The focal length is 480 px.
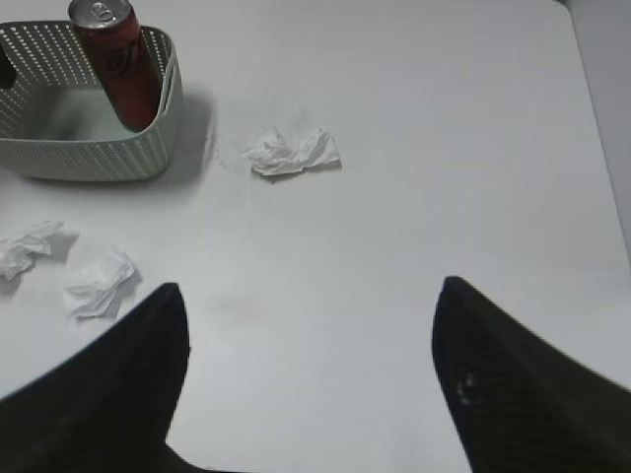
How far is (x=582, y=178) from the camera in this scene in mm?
527

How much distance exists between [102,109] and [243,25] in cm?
20.9

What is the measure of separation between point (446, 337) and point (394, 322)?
0.357m

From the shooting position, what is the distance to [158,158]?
19.53 inches

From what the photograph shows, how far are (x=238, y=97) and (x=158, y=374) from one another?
1.696 feet

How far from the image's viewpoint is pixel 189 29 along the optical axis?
631 millimetres

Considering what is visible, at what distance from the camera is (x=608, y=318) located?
1.510ft

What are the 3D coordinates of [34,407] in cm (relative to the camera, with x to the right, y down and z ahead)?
(-4.1, 2.7, 7.0)

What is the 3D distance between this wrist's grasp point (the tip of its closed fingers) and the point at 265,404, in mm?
341

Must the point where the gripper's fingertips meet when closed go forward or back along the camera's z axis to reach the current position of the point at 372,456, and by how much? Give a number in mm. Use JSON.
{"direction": "forward", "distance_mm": 289}

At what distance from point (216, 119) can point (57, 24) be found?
189 millimetres

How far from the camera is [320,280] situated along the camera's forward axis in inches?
18.87

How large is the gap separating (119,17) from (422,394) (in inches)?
16.75

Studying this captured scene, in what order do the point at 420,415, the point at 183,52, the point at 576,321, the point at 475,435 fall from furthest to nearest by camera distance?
the point at 183,52, the point at 576,321, the point at 420,415, the point at 475,435

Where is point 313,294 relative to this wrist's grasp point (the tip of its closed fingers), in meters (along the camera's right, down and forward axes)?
(-0.003, 0.049, 0.352)

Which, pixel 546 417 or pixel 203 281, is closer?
pixel 546 417

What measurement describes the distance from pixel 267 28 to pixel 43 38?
10.18 inches

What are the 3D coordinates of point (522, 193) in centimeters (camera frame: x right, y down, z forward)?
(21.8, -2.6, 52.0)

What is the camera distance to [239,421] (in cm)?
42.4

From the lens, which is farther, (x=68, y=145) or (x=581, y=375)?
(x=68, y=145)

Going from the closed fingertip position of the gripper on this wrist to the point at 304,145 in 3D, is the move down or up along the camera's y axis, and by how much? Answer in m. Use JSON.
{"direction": "up", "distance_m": 0.105}

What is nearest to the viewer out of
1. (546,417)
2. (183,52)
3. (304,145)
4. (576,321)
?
(546,417)

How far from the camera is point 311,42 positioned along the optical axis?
2.030 ft

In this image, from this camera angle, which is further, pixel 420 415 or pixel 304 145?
pixel 304 145

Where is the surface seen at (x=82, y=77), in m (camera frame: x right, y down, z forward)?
(-0.276, -0.166, 0.572)

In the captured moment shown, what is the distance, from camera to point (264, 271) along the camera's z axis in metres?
0.484

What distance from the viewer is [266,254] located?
0.492 meters
